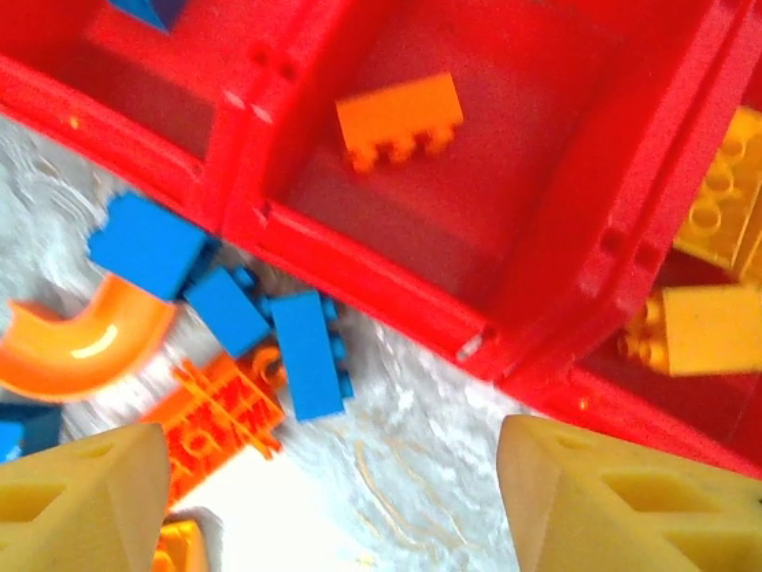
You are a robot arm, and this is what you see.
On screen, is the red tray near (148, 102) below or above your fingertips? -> In the picture, the red tray near (148, 102) is above the fingertips.
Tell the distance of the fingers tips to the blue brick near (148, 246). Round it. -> That's about 6 inches.
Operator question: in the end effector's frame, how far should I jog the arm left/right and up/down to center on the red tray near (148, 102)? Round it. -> Move the gripper 3 inches left and 1 inch up.
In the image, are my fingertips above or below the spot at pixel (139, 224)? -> In the image, the fingertips are below the spot at pixel (139, 224).
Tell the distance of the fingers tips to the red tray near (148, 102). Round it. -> That's about 8 inches.
